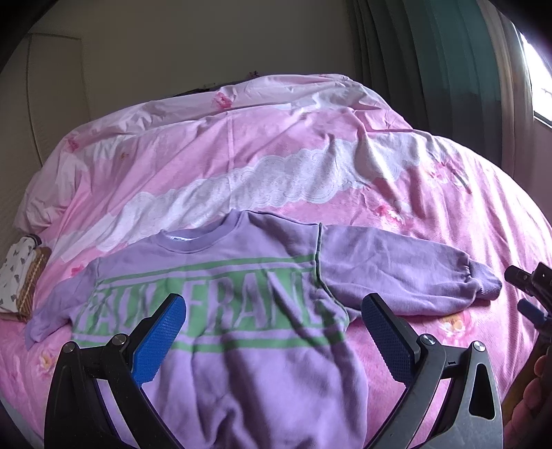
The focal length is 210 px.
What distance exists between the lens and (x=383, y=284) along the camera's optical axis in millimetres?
219

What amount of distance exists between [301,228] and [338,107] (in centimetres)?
50.7

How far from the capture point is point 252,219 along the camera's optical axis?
0.332 meters

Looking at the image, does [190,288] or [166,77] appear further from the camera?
[166,77]

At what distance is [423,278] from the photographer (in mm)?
220

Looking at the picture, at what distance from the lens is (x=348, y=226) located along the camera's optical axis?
300mm

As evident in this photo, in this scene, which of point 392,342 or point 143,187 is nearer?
point 392,342

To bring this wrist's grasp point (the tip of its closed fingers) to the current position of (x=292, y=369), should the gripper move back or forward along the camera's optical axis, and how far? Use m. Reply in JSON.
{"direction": "forward", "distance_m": 0.030}

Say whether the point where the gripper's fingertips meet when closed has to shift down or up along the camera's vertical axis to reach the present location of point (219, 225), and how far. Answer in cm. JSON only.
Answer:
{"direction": "up", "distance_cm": 5.0}

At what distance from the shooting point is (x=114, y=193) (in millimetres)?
447

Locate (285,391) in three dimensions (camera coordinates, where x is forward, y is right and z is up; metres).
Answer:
(0.142, 0.010, -0.132)

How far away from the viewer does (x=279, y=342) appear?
0.185m

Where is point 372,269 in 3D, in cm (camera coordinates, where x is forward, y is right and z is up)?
(23.8, 12.1, -4.3)

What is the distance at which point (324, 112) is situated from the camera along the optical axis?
54.6cm

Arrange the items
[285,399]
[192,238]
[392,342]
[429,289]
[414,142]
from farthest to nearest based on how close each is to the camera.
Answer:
[414,142] > [192,238] > [429,289] > [285,399] > [392,342]

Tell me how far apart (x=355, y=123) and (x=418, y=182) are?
0.230m

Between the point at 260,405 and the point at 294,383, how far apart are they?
0.036 meters

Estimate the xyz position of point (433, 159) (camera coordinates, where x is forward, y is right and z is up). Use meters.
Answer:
(0.339, 0.344, 0.161)

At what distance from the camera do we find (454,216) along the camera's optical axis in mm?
263

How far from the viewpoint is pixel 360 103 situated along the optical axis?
0.553m

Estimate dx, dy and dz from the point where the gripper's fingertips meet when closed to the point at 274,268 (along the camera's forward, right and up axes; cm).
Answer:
(13.1, 0.2, -0.7)

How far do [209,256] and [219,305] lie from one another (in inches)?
3.21

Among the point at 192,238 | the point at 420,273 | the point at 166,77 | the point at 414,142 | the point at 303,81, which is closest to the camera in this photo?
the point at 420,273

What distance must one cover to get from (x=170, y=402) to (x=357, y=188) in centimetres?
41.2

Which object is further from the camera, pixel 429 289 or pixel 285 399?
pixel 429 289

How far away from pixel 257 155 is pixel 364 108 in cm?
41.4

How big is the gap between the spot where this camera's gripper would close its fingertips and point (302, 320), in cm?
9.0
